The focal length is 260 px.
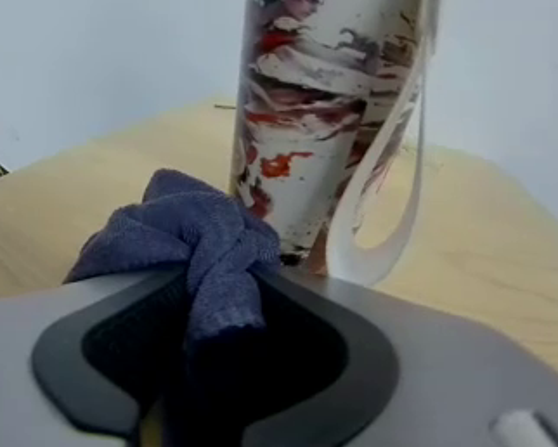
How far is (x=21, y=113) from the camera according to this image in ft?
2.311

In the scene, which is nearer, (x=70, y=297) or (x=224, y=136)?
(x=70, y=297)

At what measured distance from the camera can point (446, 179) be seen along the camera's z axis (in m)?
0.346

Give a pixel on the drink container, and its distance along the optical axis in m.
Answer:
(338, 85), 0.073 m

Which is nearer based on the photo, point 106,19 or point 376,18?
point 376,18

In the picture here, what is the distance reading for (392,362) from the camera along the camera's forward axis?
0.062 metres

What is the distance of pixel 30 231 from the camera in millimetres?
131

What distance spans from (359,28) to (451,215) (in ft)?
0.903

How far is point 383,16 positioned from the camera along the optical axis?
5.8 cm

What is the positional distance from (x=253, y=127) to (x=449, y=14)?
1.693 ft

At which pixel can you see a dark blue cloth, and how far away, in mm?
(181, 233), 102 mm

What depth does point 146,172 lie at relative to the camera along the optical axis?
219mm

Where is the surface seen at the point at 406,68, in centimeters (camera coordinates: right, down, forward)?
(4.2, -4.4, 6.9)

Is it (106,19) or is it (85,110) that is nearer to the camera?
(106,19)

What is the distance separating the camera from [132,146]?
0.246 metres

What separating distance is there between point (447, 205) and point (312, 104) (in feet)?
0.926

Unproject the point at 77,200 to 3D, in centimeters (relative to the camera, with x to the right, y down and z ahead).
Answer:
(-15.3, -0.9, 16.6)

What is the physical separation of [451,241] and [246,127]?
0.783ft

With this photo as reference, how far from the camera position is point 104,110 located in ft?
1.967
